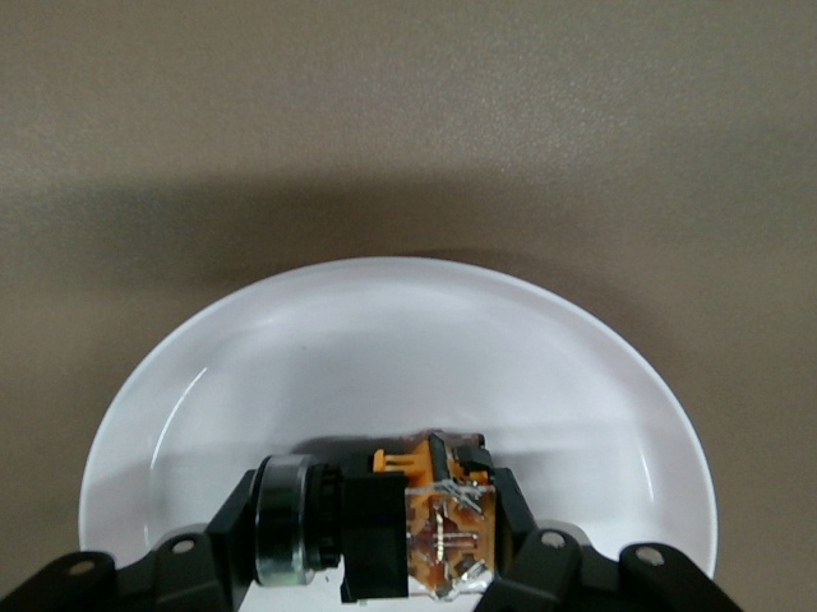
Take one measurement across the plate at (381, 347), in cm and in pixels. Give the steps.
Real size ≈ 16.0 cm
Opposite edges: (109, 409), (686, 418)
Size in the image = √((686 − 109)² + (418 − 409)²) = 577 px
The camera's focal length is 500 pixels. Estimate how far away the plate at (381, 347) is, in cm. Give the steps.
Depth = focal length × real size ÷ size in the image = 500 × 16.0 ÷ 577 = 13.9 cm
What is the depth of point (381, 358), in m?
0.144
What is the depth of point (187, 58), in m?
0.128
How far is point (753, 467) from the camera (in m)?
0.158
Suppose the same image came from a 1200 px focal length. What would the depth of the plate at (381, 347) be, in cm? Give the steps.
Depth = focal length × real size ÷ size in the image = 1200 × 16.0 ÷ 577 = 33.3 cm
